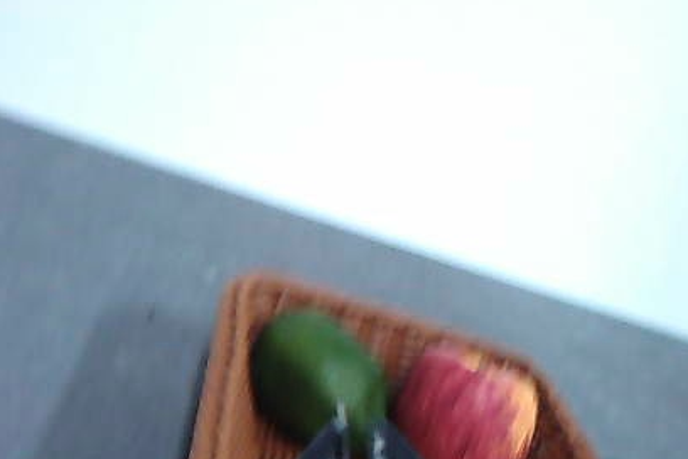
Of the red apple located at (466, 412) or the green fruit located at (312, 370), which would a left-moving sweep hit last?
the green fruit

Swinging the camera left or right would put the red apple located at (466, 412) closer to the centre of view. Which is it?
right

